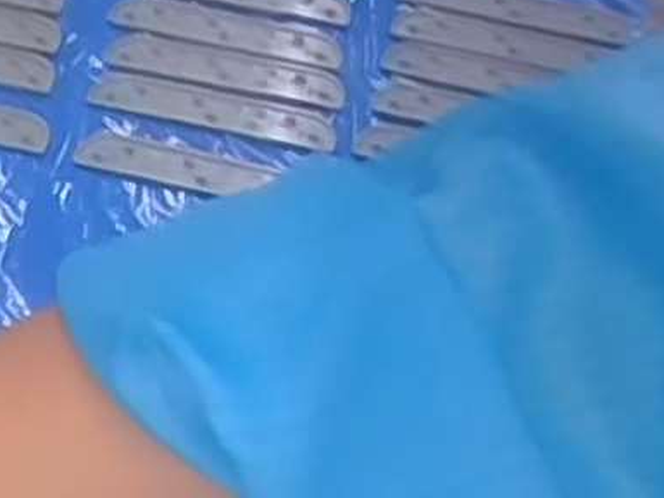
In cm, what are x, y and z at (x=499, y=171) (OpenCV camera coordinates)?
(3.6, -1.7, 25.3)

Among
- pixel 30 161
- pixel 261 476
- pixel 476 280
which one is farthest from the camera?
pixel 30 161

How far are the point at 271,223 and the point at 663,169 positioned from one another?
0.265 feet

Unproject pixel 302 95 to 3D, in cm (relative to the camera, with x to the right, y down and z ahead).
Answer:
(-1.0, -4.9, 36.9)

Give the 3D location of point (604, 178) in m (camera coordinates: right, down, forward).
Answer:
(0.054, -0.014, 0.238)

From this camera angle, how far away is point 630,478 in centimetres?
23.3

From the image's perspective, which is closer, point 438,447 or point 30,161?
point 438,447

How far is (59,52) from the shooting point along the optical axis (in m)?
0.369

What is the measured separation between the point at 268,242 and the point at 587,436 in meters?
0.075

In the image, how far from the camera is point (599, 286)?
0.781 ft

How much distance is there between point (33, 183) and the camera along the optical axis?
13.40 inches

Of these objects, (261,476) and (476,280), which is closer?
(261,476)

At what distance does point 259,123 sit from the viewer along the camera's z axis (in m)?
0.360

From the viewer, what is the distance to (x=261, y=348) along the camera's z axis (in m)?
0.216

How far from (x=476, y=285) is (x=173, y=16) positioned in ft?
0.612

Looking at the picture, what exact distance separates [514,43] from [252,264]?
18.4cm

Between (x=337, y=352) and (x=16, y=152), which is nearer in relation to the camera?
(x=337, y=352)

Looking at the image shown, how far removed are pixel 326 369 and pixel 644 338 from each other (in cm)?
6.4

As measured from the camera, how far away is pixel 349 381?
8.54 inches

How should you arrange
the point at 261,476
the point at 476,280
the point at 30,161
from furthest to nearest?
1. the point at 30,161
2. the point at 476,280
3. the point at 261,476

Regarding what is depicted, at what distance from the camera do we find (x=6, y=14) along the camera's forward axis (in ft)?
1.241

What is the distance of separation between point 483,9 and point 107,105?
134mm

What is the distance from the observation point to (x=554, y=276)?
241 mm
